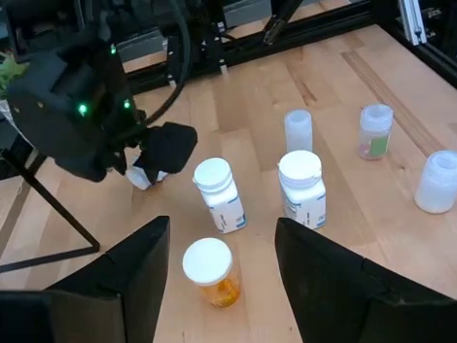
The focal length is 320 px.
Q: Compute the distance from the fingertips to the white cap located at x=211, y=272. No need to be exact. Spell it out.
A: eighteen centimetres
